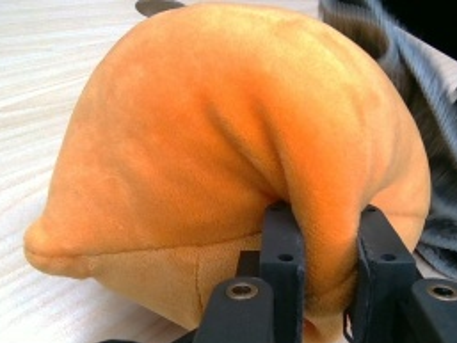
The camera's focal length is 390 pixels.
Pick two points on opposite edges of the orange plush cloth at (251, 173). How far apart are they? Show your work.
True size ≈ 10.7 cm
Edges: (77, 106), (417, 238)
Size in the image = sqrt((417 - 77)^2 + (238 - 106)^2) = 365 px
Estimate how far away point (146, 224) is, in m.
0.116
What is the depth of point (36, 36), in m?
0.273
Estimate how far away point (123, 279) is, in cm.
12.3
